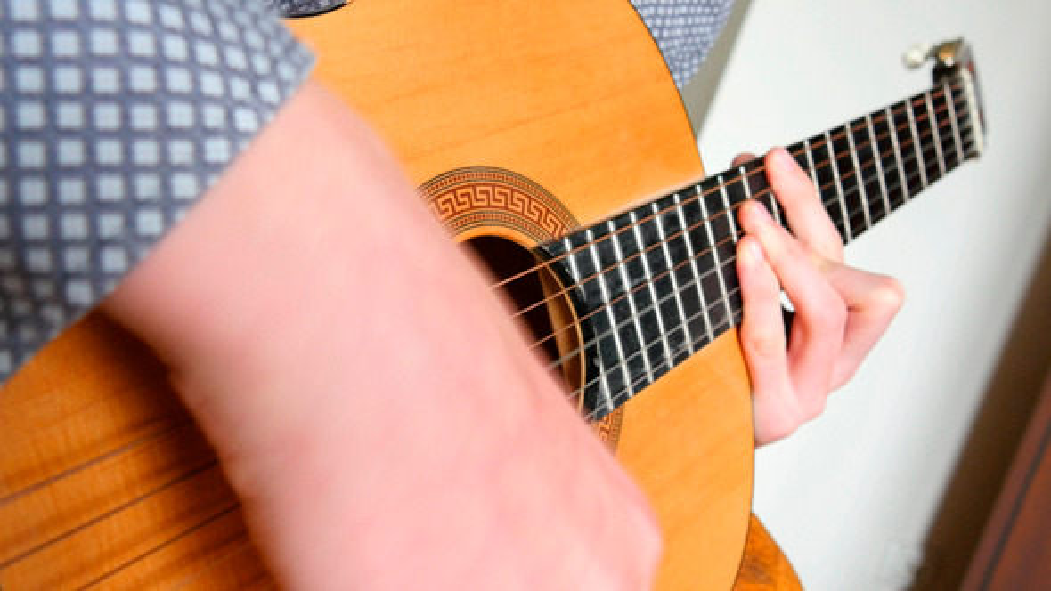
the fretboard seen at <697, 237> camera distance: 87 centimetres
